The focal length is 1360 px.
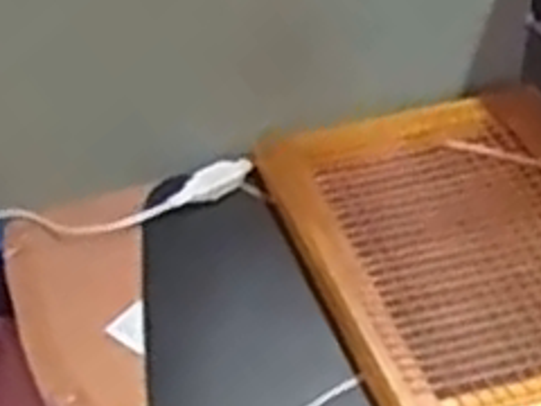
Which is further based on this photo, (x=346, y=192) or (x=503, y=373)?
(x=346, y=192)

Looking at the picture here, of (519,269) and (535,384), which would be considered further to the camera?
(519,269)

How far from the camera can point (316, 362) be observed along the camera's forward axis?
0.905 metres

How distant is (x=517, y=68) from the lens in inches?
44.97

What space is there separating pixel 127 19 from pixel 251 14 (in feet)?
0.325

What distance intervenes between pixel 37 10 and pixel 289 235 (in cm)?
24.3

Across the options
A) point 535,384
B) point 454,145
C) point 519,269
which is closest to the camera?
point 535,384

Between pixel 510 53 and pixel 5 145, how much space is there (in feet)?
1.356

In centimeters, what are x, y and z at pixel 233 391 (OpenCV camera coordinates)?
(-2.4, 12.4, 89.0)

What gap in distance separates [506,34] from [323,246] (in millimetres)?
266

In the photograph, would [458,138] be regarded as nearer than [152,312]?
No

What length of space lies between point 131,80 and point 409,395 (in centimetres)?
34.7

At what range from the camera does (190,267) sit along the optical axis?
3.225 ft

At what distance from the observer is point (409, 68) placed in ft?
3.663

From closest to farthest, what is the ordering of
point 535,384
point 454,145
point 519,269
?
point 535,384 → point 519,269 → point 454,145

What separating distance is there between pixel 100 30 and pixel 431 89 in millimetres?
282

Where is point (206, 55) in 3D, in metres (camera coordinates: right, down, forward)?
(-0.050, -0.114, 1.066)

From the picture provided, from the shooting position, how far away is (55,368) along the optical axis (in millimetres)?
913

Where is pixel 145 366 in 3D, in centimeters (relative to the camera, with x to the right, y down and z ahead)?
(-8.5, 11.0, 91.4)

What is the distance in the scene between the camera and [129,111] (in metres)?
1.075

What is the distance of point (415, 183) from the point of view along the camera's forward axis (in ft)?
3.374

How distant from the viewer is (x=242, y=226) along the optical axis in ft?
3.313

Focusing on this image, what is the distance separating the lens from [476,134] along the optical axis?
1077 millimetres
